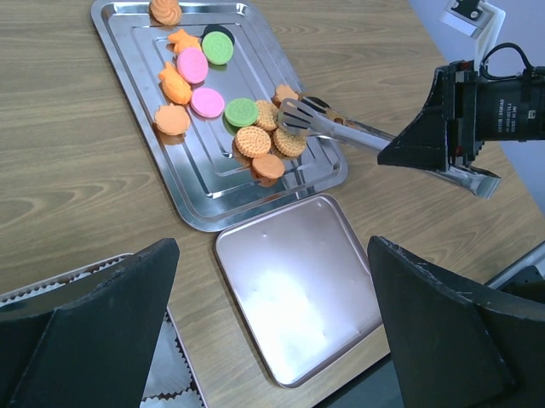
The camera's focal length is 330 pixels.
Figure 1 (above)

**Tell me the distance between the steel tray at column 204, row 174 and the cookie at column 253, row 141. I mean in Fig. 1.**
7.8 cm.

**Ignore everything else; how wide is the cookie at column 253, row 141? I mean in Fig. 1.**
4.6 cm.

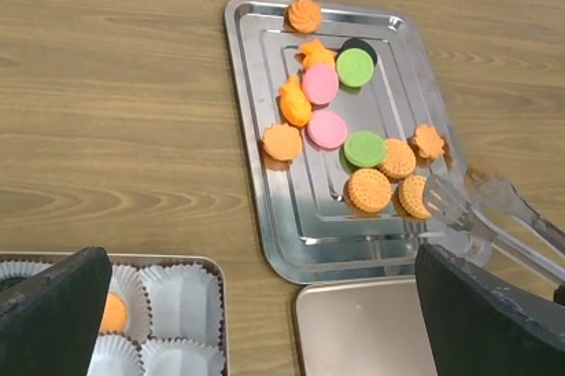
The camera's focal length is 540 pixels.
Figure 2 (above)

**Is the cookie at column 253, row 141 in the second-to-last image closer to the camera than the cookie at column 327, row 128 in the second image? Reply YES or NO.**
YES.

